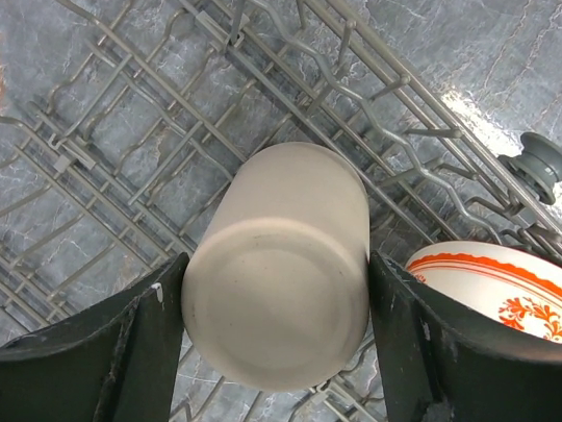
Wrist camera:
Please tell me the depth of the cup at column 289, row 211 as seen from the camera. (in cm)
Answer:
12.8 cm
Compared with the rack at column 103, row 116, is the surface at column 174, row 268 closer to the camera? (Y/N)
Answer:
Y
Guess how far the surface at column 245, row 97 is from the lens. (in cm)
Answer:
25.4 cm
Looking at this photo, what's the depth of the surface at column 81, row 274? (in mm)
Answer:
288 mm
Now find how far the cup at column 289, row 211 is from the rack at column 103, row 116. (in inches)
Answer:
7.5 in
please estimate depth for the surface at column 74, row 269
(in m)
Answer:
0.288 m
